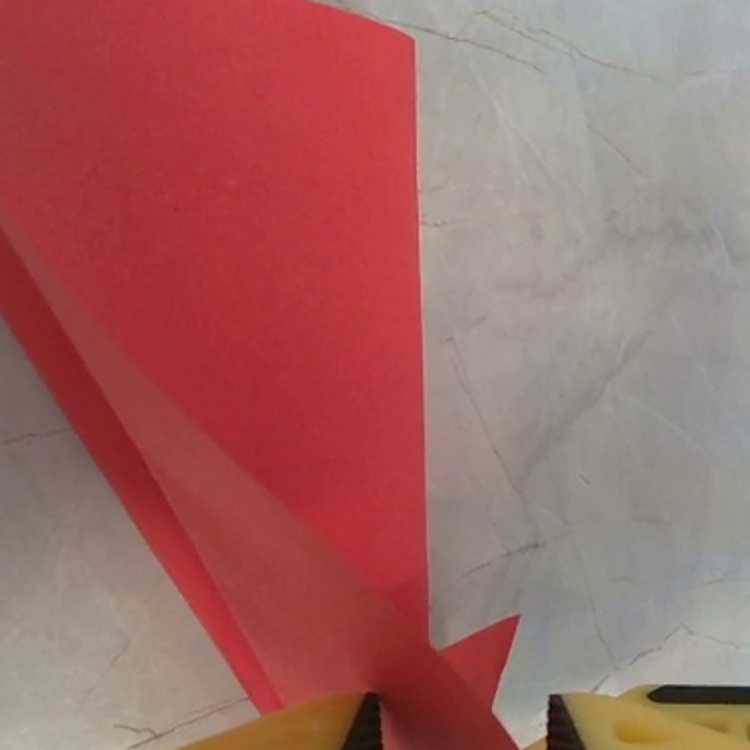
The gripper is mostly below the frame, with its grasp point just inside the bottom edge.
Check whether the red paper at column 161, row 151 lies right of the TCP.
No.
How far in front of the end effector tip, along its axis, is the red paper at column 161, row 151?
5.2 centimetres forward.
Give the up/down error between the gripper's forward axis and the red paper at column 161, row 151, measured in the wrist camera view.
Around 6.0 centimetres up, I think.
